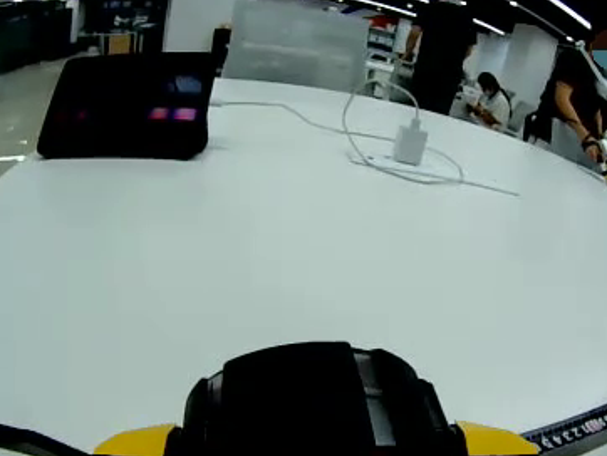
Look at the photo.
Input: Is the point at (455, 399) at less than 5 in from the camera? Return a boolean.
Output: false
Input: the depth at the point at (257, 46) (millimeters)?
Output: 1039 mm
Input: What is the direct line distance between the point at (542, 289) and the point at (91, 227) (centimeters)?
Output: 42.6 cm
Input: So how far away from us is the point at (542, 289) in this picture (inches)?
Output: 11.5 in
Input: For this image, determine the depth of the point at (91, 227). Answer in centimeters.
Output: 26.9 cm
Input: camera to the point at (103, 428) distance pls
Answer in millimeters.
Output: 132 mm
